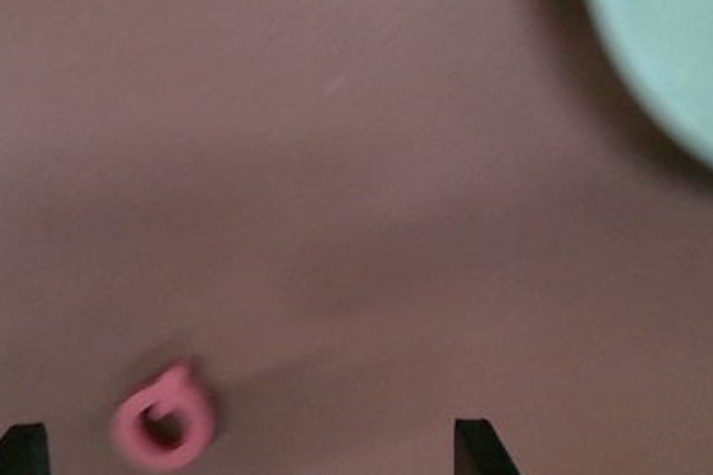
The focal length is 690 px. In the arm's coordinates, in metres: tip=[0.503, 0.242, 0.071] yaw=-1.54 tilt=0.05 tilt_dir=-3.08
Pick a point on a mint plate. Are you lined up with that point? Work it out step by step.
Mint plate: at (683, 22)
Going straight down, the gripper lands at: (263, 320)
Gap right in the picture ≈ 0.136 m
Gap up in the picture ≈ 0.099 m
Picture right, in the arm's axes = (cos(yaw), sin(yaw)) = (cos(-1.54), sin(-1.54)) = (0.031, -1.000)
Picture up, in the arm's axes = (-sin(yaw), cos(yaw)) = (1.000, 0.031)
Move = gap right × picture right + gap up × picture up = 0.136 × (0.031, -1.000) + 0.099 × (1.000, 0.031) = (0.103, -0.133) m
New position = tip + move = (0.503, 0.242) + (0.103, -0.133) = (0.606, 0.109) m
Length of the move = √(0.103² + (-0.133)²) = 0.168 m
Lined up (within 0.02 m)? 0.168 ≥ 0.02, so no
